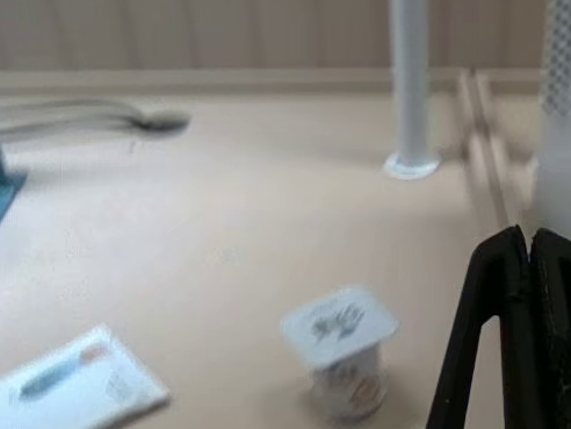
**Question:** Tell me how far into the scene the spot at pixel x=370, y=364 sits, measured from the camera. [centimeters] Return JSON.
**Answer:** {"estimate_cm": 48.2}

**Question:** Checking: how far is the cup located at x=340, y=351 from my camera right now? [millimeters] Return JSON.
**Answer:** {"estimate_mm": 462}

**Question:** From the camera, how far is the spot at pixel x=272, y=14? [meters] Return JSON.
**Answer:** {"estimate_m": 0.957}

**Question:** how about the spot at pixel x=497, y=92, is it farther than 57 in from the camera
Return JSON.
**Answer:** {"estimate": false}

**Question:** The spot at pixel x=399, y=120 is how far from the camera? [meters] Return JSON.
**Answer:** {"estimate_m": 0.771}

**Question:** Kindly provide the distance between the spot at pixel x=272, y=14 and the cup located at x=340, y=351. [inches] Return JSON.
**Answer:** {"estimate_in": 23.2}

